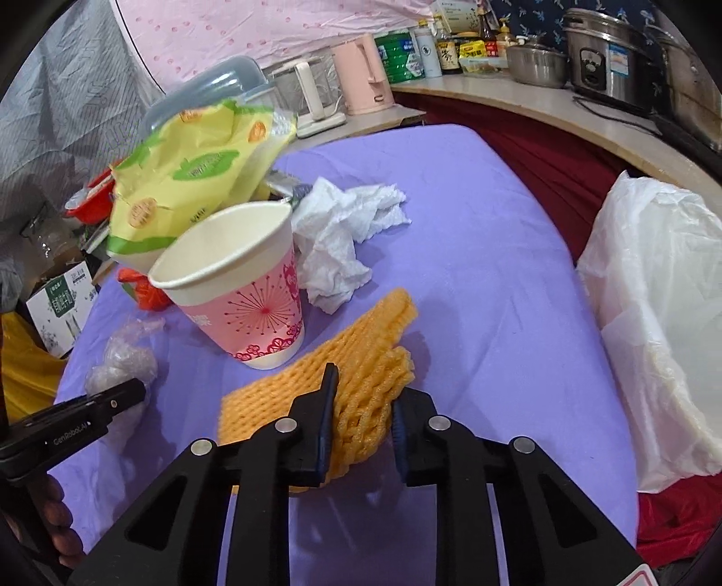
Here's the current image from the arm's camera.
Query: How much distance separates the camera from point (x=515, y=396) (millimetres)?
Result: 125 millimetres
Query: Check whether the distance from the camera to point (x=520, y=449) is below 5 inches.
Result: yes
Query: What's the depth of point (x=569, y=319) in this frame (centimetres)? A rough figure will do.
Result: 14 centimetres
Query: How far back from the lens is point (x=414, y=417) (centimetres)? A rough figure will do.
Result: 8 centimetres
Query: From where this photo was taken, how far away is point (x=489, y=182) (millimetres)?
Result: 253 millimetres
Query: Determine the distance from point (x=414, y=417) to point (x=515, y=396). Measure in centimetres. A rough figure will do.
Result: 8 centimetres
